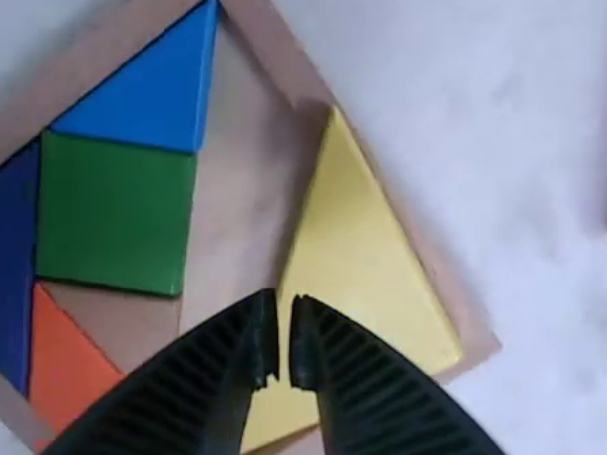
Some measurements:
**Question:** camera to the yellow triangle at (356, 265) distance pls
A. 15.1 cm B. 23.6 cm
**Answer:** A. 15.1 cm

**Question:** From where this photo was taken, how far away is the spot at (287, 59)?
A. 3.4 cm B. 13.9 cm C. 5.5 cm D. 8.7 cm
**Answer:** B. 13.9 cm

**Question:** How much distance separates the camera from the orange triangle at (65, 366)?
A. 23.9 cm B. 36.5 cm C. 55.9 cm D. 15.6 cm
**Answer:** D. 15.6 cm

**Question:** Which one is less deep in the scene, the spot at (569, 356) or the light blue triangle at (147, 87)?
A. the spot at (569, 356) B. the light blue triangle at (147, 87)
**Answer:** B. the light blue triangle at (147, 87)

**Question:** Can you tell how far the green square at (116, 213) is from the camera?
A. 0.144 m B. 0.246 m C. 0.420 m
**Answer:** A. 0.144 m

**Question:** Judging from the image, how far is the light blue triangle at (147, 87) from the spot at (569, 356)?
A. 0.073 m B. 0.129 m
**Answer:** B. 0.129 m

